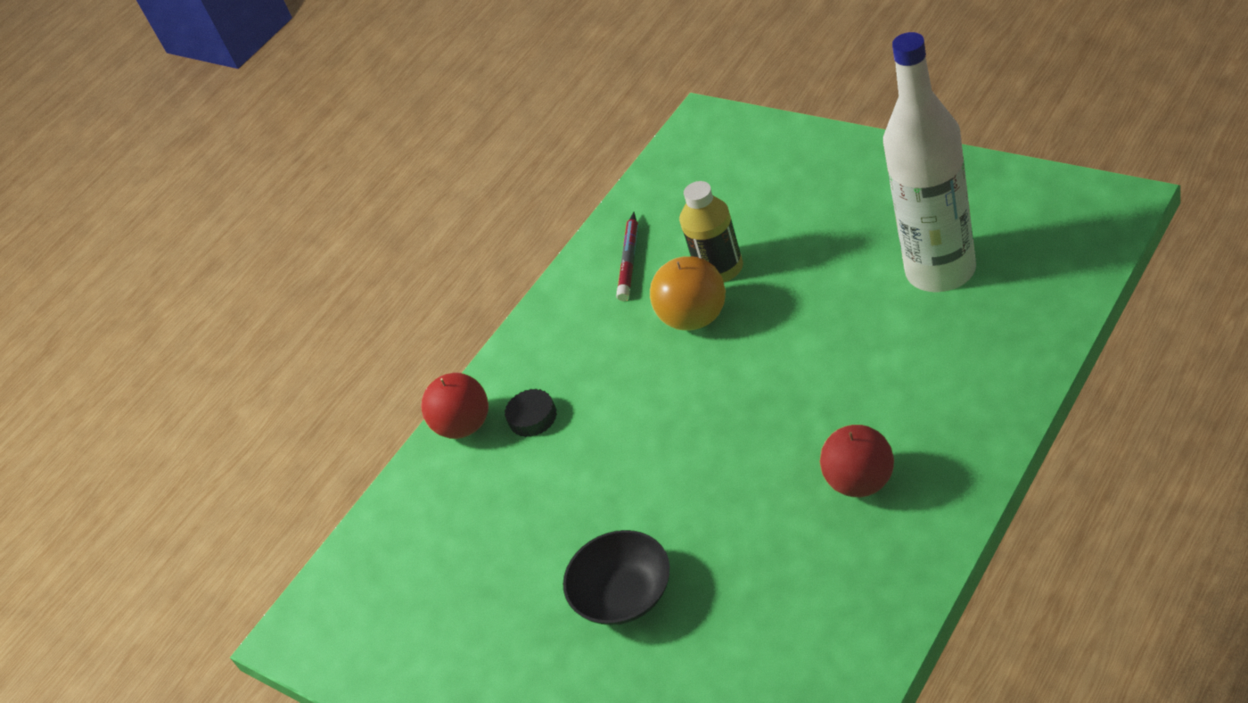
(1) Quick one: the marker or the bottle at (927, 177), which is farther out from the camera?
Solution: The marker.
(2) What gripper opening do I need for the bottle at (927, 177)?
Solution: Approx. 8 centimetres.
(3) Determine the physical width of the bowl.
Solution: Approx. 10 centimetres.
